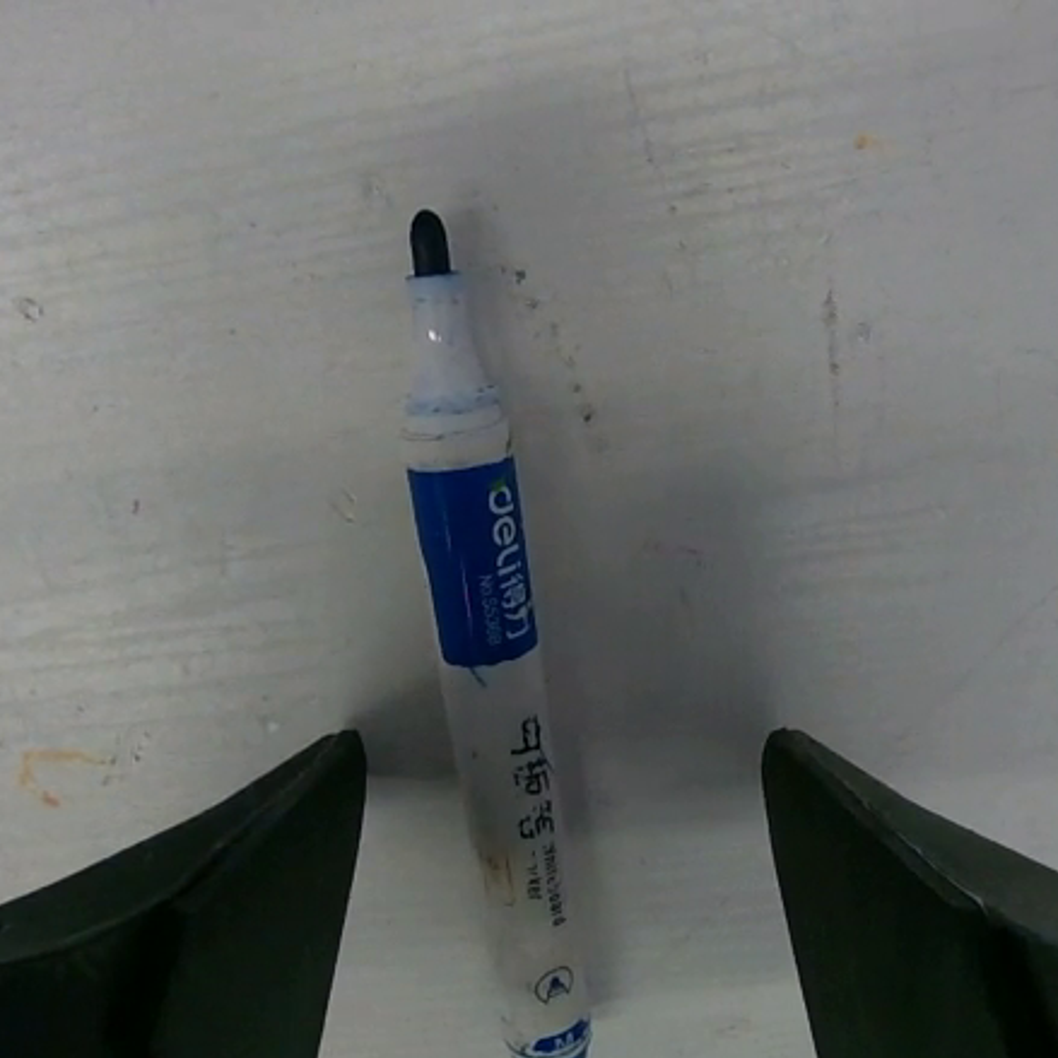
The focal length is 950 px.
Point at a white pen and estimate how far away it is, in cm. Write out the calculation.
Position in the image: (466, 500)
Endpoints: (438, 653), (536, 638)
Span in pixels = sqrt((536 - 438)^2 + (653 - 638)^2) = 99 px
Real span: about 1.4 cm
Depth = focal length * real span / span in pixels = 950 * 1.4 / 99 = 13.4 cm
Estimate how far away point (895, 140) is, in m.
0.122
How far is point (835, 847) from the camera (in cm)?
10.8
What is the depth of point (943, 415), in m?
0.136
